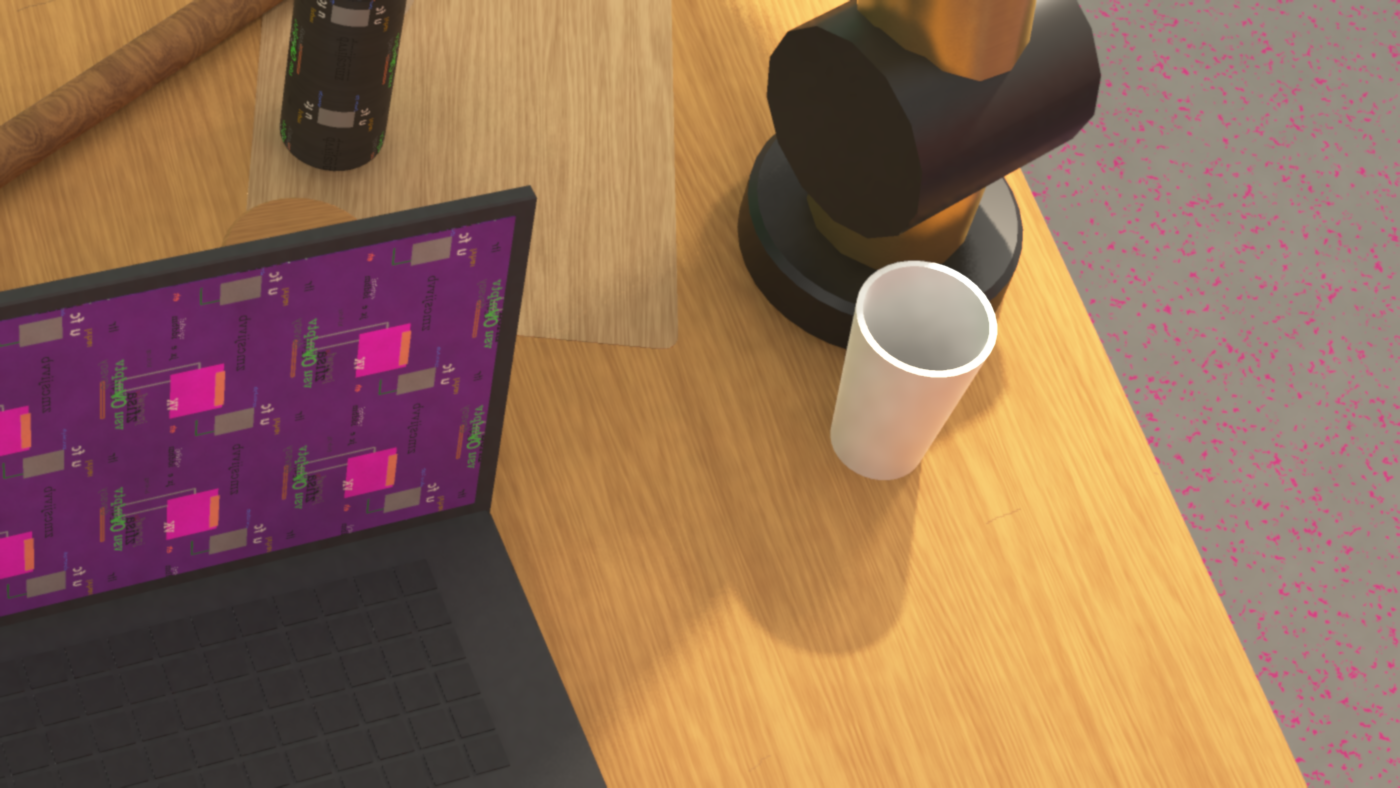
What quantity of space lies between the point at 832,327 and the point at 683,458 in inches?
4.18

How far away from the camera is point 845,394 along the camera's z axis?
1.47 metres

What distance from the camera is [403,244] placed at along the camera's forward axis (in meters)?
1.27

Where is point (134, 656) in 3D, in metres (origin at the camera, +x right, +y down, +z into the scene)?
(-0.248, 0.115, 1.356)

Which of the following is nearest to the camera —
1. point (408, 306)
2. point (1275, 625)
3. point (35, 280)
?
point (408, 306)

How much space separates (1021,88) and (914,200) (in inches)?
2.94

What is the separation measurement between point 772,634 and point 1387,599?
43.81 inches

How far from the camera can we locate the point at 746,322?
5.065 ft

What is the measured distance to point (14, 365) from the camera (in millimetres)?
1230

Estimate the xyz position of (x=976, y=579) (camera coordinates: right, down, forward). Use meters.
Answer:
(0.132, 0.089, 1.479)

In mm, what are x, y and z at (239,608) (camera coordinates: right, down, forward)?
(-205, 96, 1380)

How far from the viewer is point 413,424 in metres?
1.36

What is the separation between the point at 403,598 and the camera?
4.592ft

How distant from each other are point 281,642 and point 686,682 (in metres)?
0.19

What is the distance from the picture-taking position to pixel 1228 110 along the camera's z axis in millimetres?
2708

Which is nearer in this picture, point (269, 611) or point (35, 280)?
point (269, 611)

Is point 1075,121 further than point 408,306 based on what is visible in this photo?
Yes

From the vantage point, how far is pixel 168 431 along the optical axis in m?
1.30

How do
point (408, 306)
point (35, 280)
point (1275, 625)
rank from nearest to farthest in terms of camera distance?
point (408, 306)
point (35, 280)
point (1275, 625)

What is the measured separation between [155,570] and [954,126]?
16.33 inches

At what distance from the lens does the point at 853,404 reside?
1.47m

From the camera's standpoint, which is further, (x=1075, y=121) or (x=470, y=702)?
(x=1075, y=121)

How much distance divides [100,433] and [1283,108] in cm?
165.0
